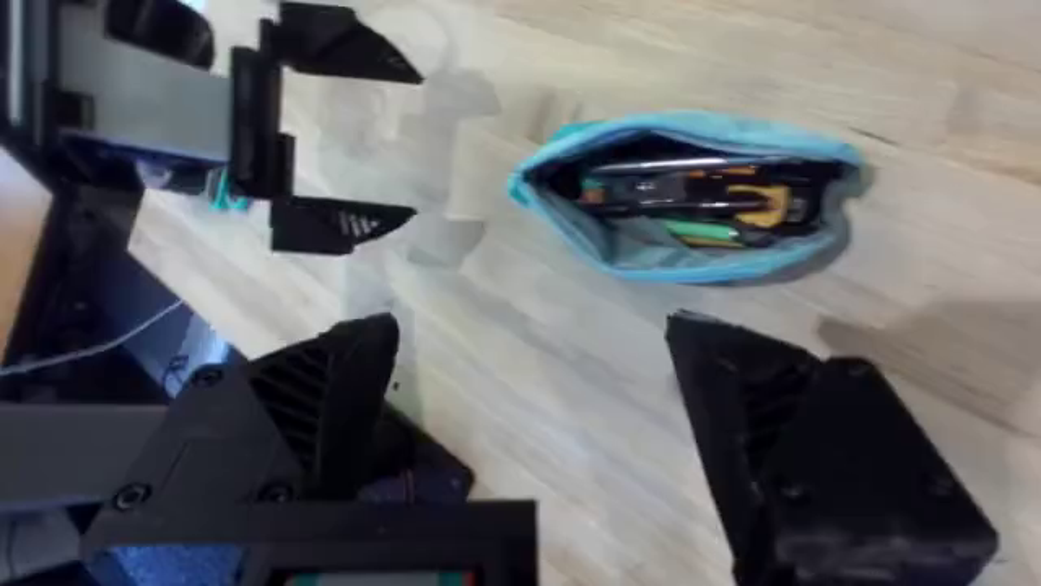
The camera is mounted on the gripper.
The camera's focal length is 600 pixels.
Q: How wide do my fingers need to spread to hold the light-blue bag @ x=623, y=246? Reply in plain English.
A: About 106 mm across.
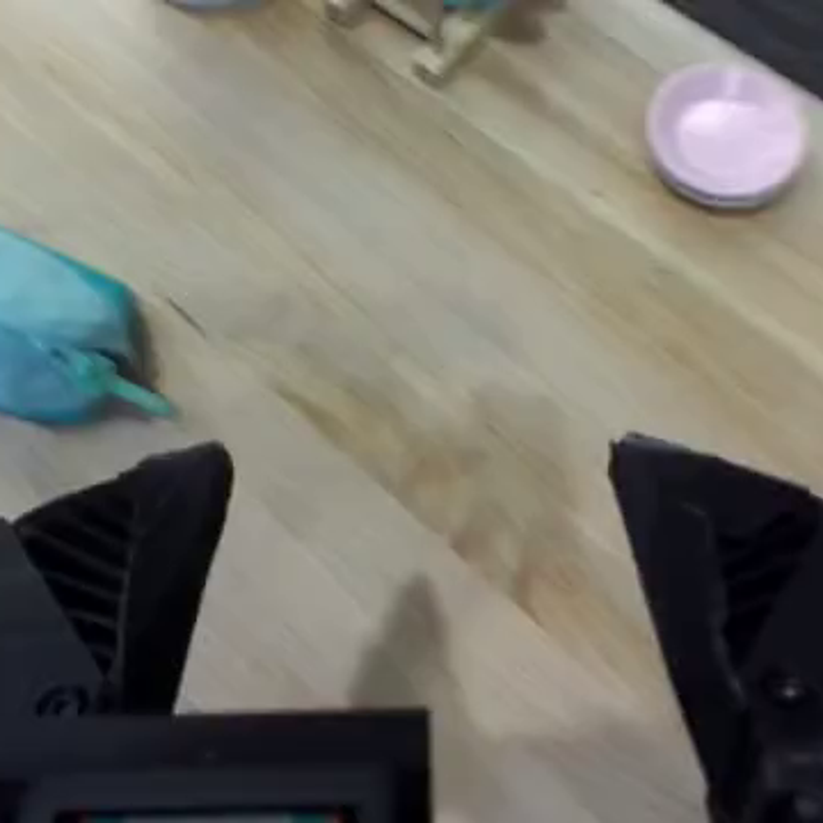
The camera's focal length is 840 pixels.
Q: How wide do my fingers need to spread to hold the pink dish @ x=723, y=117? Reply in plain English.
A: About 78 mm across.
